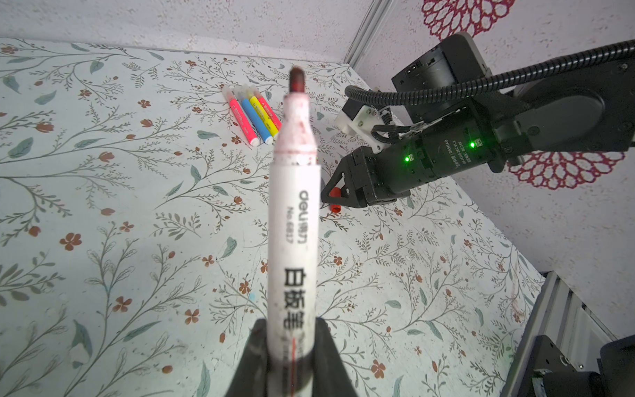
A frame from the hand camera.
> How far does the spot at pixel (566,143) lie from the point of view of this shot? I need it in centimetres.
19.7 centimetres
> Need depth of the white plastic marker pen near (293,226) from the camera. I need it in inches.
2.5 inches
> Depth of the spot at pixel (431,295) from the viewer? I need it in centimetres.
38.0 centimetres
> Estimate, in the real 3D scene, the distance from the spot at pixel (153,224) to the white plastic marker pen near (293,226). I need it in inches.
10.1 inches
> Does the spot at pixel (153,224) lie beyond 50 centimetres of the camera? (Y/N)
N
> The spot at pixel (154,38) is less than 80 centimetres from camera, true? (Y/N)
Y
